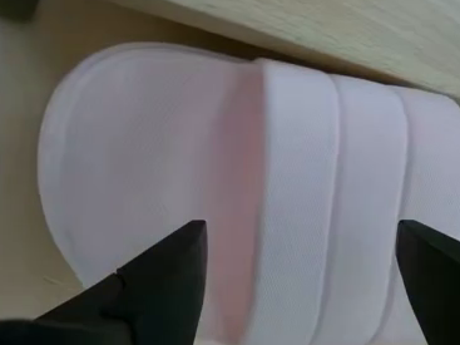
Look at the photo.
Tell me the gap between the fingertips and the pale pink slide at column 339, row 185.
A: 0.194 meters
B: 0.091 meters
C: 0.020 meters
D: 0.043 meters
C
